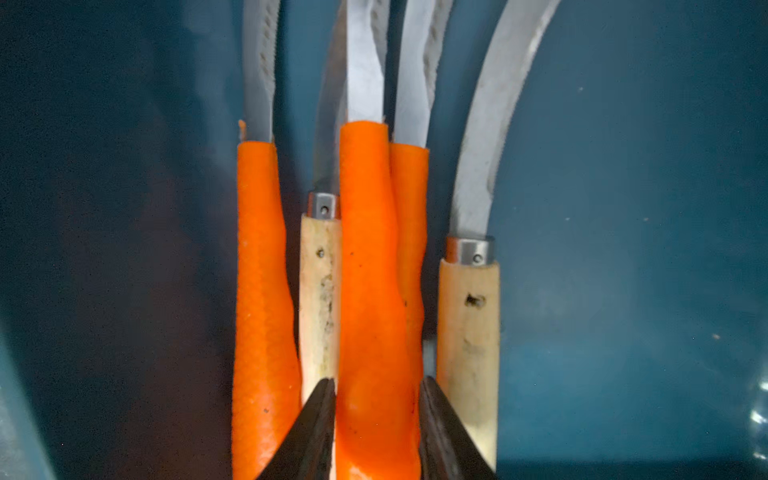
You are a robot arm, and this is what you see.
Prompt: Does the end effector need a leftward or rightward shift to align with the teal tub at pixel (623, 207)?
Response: right

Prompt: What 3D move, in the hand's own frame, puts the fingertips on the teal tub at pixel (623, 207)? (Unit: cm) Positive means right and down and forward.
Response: (8.9, -5.4, 3.1)

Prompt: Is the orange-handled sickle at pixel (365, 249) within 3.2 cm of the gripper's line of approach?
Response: No

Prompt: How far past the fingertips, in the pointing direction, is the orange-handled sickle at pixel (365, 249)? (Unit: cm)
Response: 1.1

